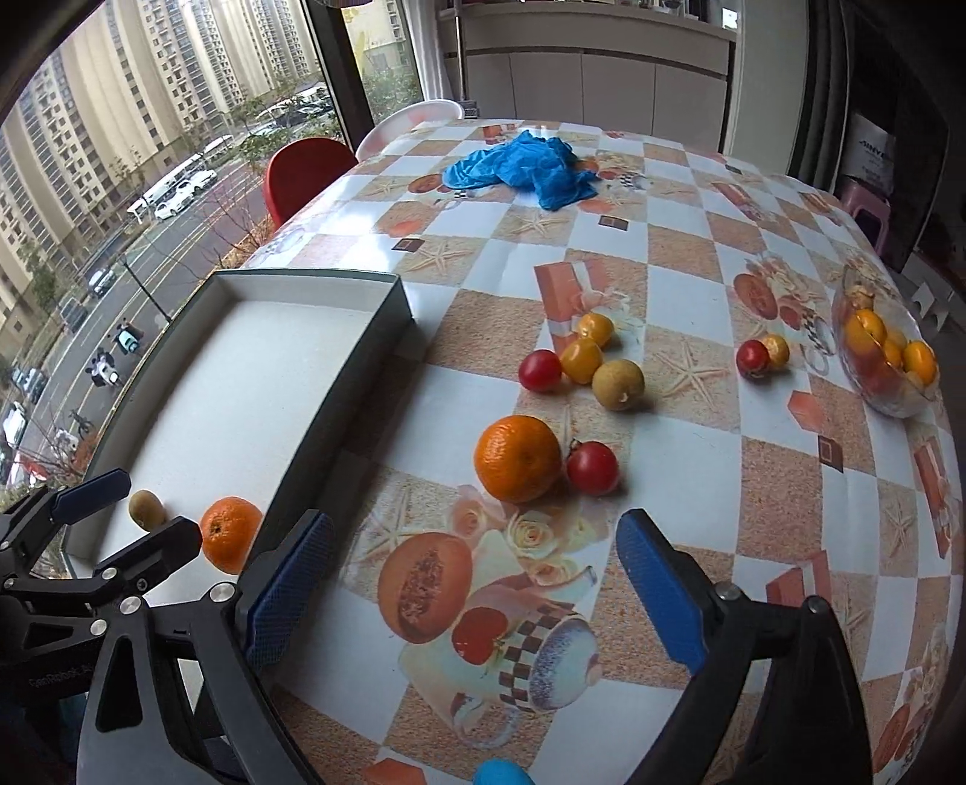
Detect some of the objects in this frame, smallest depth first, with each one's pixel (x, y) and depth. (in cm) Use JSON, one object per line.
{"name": "red cherry tomato", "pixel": [474, 637], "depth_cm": 13.8}
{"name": "red cherry tomato", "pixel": [592, 468], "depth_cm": 15.2}
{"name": "small brown round fruit", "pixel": [617, 385], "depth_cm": 16.7}
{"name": "small brown round fruit", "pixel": [778, 349], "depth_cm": 16.8}
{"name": "red cherry tomato", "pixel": [541, 371], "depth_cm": 18.4}
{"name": "yellow cherry tomato", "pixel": [579, 361], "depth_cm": 18.4}
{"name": "yellow cherry tomato", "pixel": [597, 327], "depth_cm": 19.5}
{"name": "white rectangular tray", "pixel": [252, 392], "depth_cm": 22.1}
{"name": "blue cloth", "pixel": [529, 162], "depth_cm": 29.9}
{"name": "red chair", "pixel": [302, 169], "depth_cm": 73.9}
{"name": "white chair", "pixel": [404, 119], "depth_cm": 100.2}

